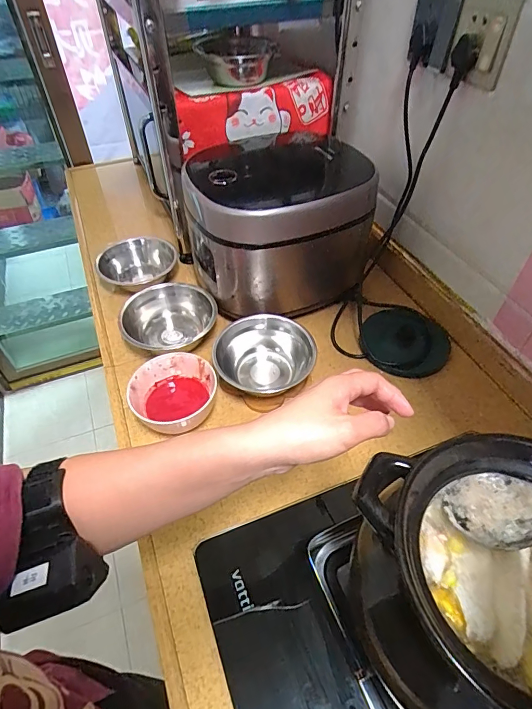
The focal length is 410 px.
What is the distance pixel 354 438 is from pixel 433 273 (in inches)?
21.38

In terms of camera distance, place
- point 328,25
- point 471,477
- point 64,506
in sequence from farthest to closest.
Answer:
point 328,25
point 471,477
point 64,506

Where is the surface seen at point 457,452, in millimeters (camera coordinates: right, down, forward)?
(151, 77, 326)

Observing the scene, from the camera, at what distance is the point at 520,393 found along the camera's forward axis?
0.60 metres

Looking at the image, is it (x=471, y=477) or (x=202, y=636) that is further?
(x=202, y=636)

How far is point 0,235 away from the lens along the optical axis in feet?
5.25

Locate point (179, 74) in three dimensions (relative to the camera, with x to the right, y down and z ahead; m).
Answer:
(-0.165, -0.537, 0.792)

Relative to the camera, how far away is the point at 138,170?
4.117 feet

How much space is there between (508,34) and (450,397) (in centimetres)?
46.4

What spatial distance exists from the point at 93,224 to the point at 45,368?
914mm

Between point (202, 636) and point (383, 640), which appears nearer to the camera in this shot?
point (383, 640)

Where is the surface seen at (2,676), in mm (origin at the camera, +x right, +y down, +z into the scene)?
(-116, 142, 182)

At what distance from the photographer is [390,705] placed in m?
0.37

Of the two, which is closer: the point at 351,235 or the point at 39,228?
the point at 351,235

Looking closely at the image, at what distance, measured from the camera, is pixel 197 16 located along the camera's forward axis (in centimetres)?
63.0

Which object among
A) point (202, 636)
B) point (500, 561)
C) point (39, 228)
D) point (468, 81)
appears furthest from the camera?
point (39, 228)

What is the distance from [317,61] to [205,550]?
87.3 cm

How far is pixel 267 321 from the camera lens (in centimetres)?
64.8

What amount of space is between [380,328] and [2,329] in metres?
1.51

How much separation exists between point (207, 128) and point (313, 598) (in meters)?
0.81

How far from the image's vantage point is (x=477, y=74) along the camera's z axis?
1.758 feet

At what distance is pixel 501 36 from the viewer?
1.619 ft

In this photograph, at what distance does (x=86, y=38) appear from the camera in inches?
42.60
